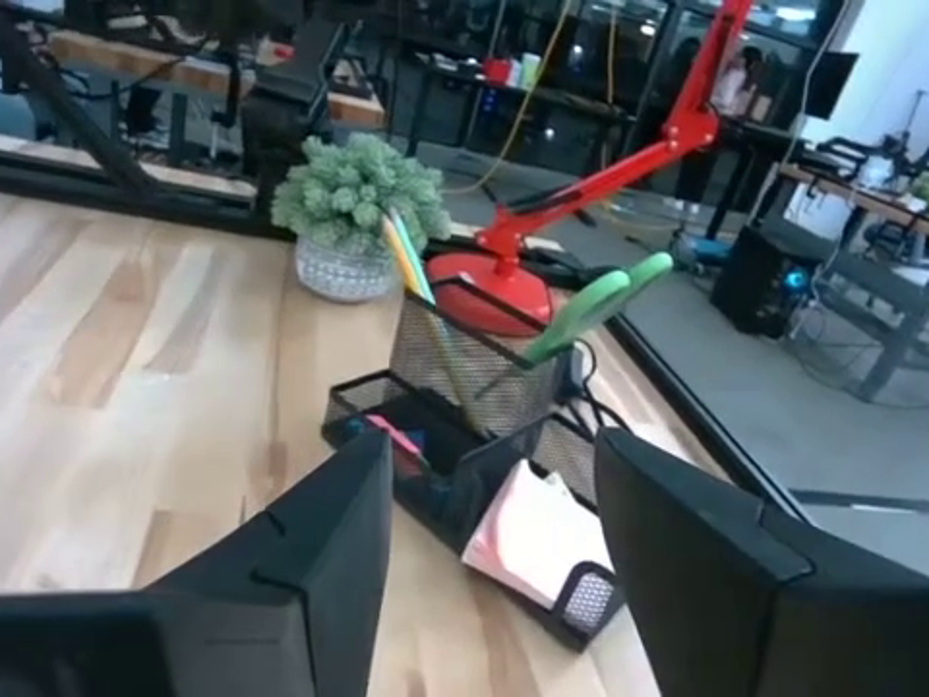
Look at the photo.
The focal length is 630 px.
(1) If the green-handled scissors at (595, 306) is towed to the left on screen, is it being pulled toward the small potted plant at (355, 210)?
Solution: yes
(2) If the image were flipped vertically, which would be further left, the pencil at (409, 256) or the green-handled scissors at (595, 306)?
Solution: the pencil
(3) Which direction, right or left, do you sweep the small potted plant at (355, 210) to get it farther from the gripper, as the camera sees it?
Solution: left
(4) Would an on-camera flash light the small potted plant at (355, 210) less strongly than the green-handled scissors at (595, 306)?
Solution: yes
